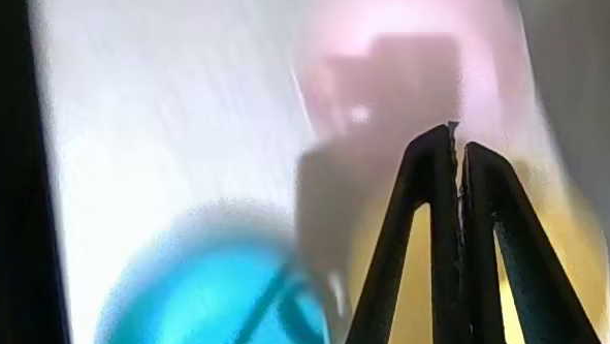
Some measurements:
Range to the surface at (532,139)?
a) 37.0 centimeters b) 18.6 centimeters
a
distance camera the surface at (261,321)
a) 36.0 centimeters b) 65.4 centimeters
a
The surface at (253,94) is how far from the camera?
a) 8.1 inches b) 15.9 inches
b
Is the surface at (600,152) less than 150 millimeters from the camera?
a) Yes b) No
b
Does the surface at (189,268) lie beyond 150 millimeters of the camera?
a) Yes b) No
a
